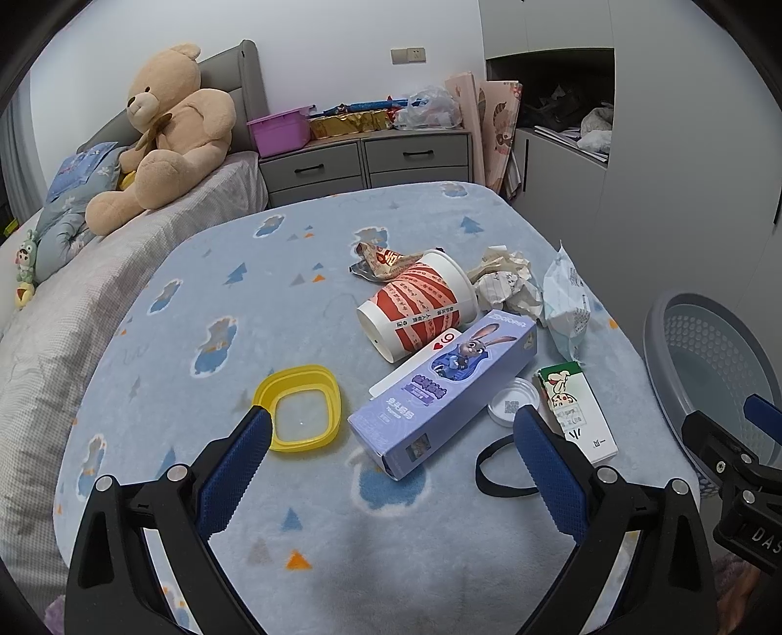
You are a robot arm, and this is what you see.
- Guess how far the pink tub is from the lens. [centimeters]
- ~98.4 cm.
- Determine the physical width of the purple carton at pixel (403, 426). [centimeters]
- ~5.1 cm.
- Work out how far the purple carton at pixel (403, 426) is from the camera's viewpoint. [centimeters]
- ~16.8 cm.
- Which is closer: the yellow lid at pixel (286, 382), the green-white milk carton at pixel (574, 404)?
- The green-white milk carton.
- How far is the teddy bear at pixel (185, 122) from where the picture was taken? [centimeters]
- ~77.2 cm.
